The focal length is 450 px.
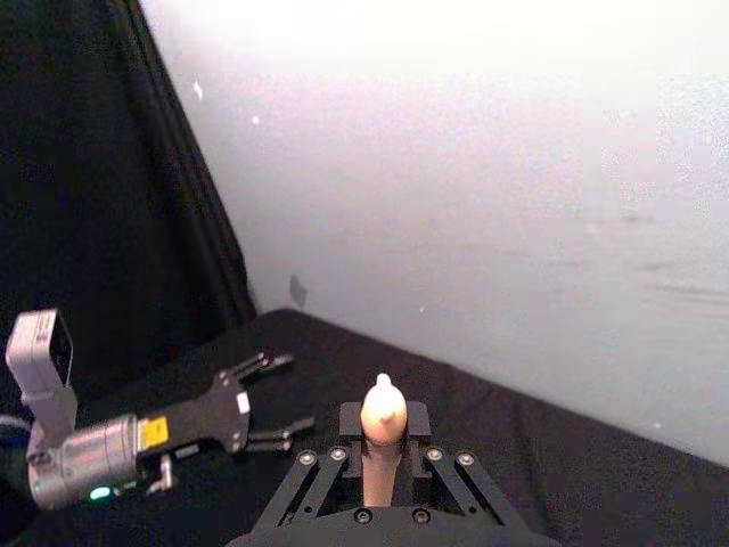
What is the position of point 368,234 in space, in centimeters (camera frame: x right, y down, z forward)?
(0.9, -5.6, 63.5)

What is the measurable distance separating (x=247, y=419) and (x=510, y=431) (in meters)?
0.271

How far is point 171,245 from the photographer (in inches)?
37.93

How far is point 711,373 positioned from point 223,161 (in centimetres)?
82.0

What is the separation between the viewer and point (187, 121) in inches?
36.32

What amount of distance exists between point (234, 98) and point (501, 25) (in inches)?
20.15

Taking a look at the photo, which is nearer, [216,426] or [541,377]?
[216,426]

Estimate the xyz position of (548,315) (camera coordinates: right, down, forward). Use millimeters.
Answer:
(192, 42, 461)

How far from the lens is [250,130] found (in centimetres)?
75.7

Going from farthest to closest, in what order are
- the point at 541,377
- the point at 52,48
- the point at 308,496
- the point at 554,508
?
the point at 52,48 → the point at 541,377 → the point at 554,508 → the point at 308,496

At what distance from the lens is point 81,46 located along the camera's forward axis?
0.810 meters

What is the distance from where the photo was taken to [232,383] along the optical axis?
419mm

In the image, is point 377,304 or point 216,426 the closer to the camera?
point 216,426

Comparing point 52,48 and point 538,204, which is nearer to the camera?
point 538,204

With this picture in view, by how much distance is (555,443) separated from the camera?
440mm

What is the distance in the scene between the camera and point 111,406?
732mm

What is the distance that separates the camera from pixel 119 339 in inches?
36.22

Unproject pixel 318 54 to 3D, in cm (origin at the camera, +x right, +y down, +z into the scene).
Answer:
(-5.4, -27.4, 55.7)

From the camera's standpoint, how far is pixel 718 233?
0.320 m

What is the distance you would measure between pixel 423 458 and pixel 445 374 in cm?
46.7

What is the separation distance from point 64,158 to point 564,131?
849 millimetres

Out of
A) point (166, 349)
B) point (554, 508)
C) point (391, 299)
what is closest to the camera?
point (554, 508)

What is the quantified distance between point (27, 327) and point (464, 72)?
405mm
